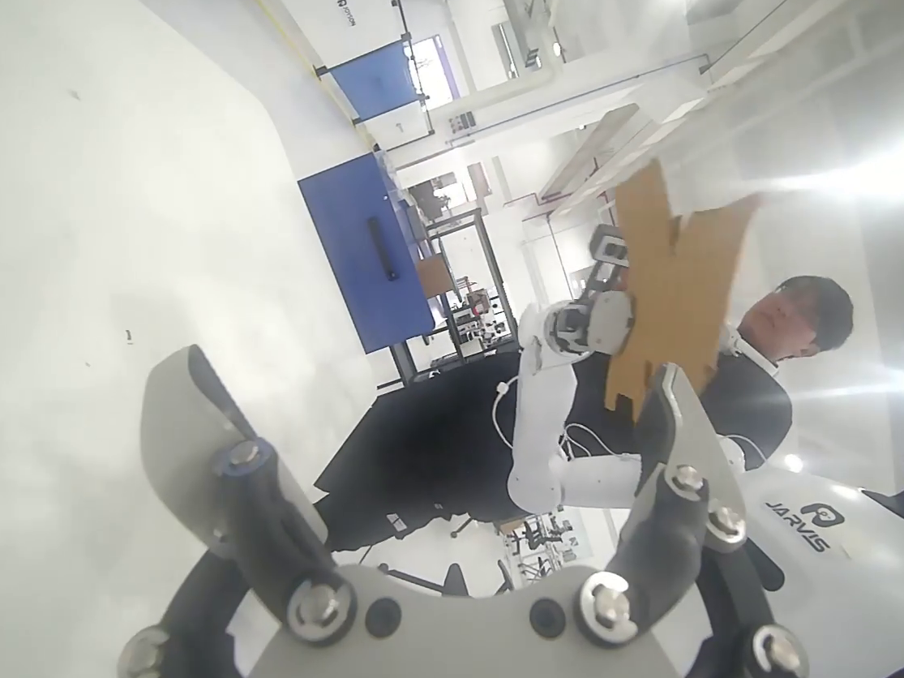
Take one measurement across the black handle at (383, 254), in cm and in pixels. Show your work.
Real size ~ 13.8 cm
Edge pixels: (371, 218), (393, 281)
Apparent size = sqrt((393 - 371)**2 + (281 - 218)**2) = 67 px
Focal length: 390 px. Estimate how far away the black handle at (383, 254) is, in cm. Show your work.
Depth = focal length * real size / apparent size = 390 * 13.8 / 67 = 80.3 cm
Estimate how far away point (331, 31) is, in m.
3.707
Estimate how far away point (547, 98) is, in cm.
546.7
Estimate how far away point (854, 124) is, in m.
3.533
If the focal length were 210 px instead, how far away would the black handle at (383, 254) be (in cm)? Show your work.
Depth = focal length * real size / apparent size = 210 * 13.8 / 67 = 43.3 cm
